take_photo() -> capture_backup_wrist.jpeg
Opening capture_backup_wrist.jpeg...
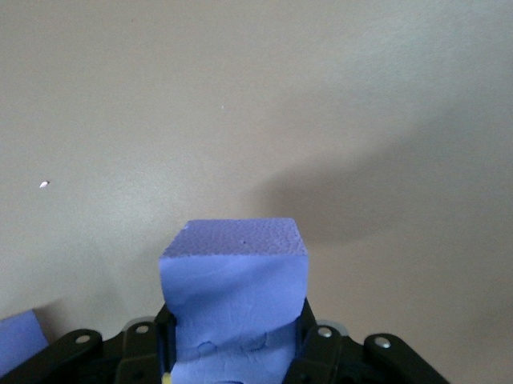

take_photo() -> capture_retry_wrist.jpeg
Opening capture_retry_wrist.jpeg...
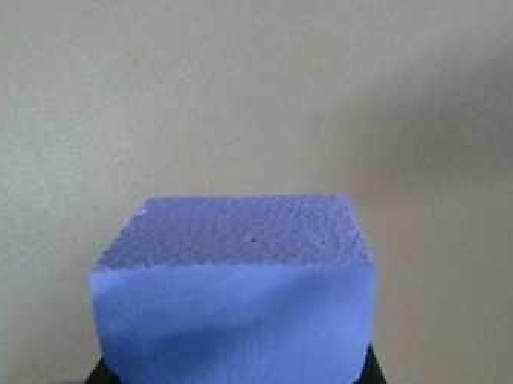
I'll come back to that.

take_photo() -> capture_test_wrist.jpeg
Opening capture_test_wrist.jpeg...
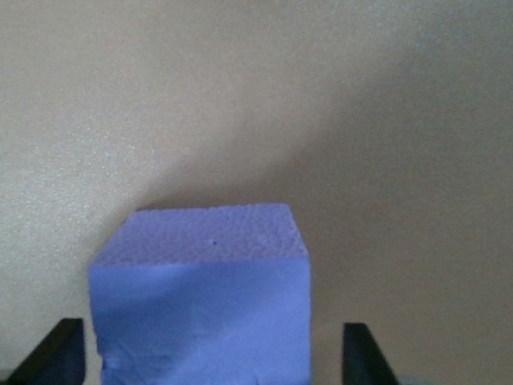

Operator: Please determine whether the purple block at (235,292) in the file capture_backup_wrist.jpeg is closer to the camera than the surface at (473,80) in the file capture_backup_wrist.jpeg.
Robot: yes
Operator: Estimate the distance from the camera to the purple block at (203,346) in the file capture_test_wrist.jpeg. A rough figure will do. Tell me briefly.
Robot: Roughly 126 mm from the viewpoint.
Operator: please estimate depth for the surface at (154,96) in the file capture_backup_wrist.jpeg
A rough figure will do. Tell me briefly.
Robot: About 250 mm from the camera.
